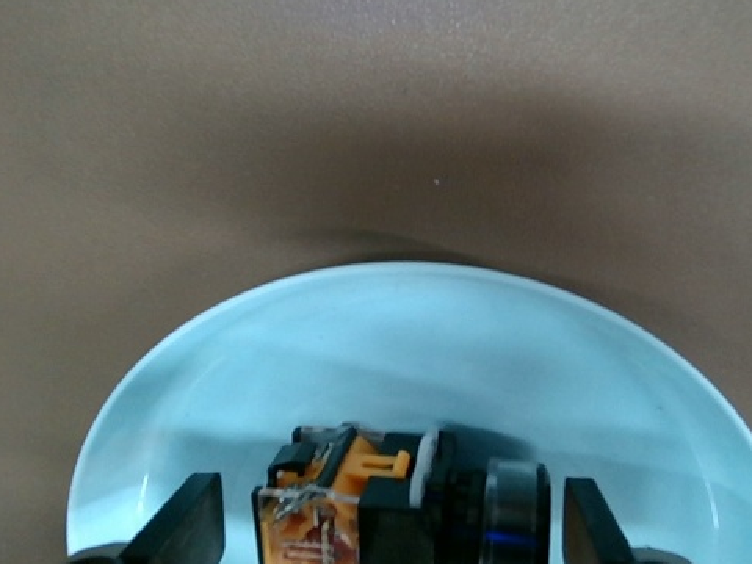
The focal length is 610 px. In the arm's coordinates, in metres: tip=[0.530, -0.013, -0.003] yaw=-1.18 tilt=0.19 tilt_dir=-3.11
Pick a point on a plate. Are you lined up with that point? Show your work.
Plate: pixel (403, 350)
Where the gripper would land: (399, 494)
Offset right in the picture ~ 0.003 m
Offset up in the picture ~ 0.044 m
Picture right, in the arm's axes = (cos(yaw), sin(yaw)) = (cos(-1.18), sin(-1.18)) = (0.381, -0.925)
Picture up, in the arm's axes = (-sin(yaw), cos(yaw)) = (0.925, 0.381)
Move = offset right * picture right + offset up * picture up = 0.003 * (0.381, -0.925) + 0.044 * (0.925, 0.381) = (0.042, 0.014) m
Target = tip + move = (0.530, -0.013) + (0.042, 0.014) = (0.572, 0.001) m
Length of the move = sqrt(0.042**2 + 0.014**2) = 0.044 m
Lined up (within 0.02 m)? 0.044 >= 0.02, so no
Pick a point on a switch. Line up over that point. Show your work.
Switch: pixel (397, 519)
Where the gripper would land: (399, 494)
Offset right in the picture ~ 0.003 m
Offset up in the picture ~ 0.014 m (measured in the arm's xy plane; from this camera angle, the point appears below the landing spot)
Picture right, in the arm's axes = (cos(yaw), sin(yaw)) = (cos(-1.18), sin(-1.18)) = (0.381, -0.925)
Picture up, in the arm's axes = (-sin(yaw), cos(yaw)) = (0.925, 0.381)
Move = offset right * picture right + offset up * picture up = 0.003 * (0.381, -0.925) + 0.014 * (0.925, 0.381) = (0.014, 0.003) m
Target = tip + move = (0.530, -0.013) + (0.014, 0.003) = (0.544, -0.010) m
Length of the move = sqrt(0.014**2 + 0.003**2) = 0.014 m
Lined up to begin with (within 0.02 m)? 0.014 < 0.02, so yes
